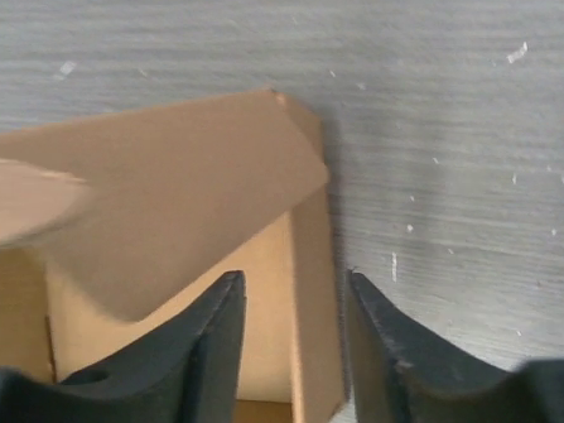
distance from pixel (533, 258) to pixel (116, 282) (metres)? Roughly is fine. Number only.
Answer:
0.22
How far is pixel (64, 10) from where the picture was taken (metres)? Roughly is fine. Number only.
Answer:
0.42
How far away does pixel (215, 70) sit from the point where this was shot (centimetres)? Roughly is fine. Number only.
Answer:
35
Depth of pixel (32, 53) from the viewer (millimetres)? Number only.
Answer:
432
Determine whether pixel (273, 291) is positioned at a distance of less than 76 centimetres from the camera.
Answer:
Yes.
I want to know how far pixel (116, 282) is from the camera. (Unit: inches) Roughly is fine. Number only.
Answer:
5
